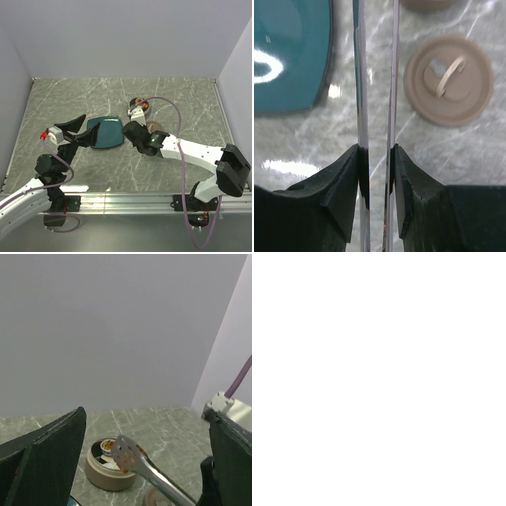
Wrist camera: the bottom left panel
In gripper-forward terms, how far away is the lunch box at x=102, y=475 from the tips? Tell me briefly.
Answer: Around 9.7 centimetres to go.
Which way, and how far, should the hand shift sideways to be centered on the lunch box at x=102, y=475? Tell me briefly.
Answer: Close to 10.1 centimetres left.
